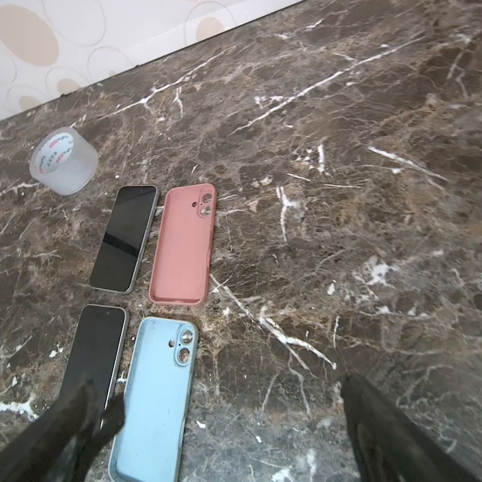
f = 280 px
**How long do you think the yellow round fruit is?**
The camera can't see the yellow round fruit from here.

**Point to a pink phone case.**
(184, 245)

